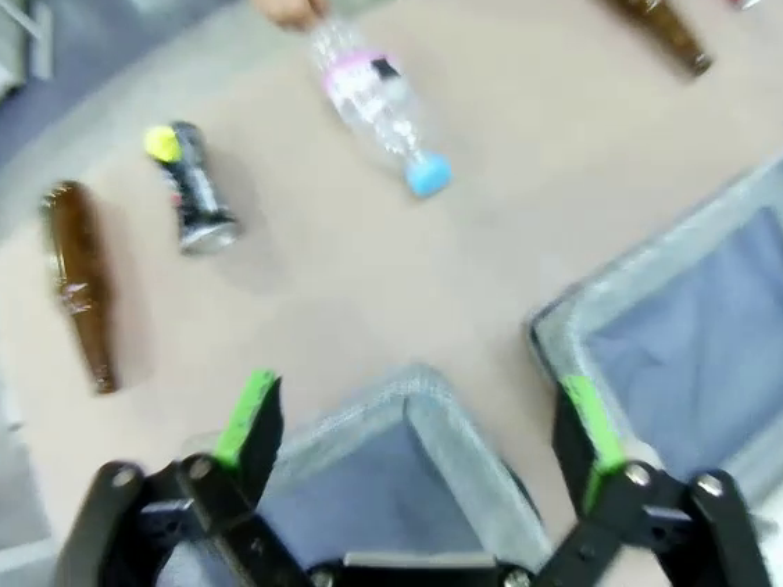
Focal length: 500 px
Prompt: How wide is the blue-capped plastic bottle located at (364, 83), so I know how far to open the claw?
Response: 6.0 cm

Prompt: depth of the blue-capped plastic bottle located at (364, 83)
Response: 37.5 cm

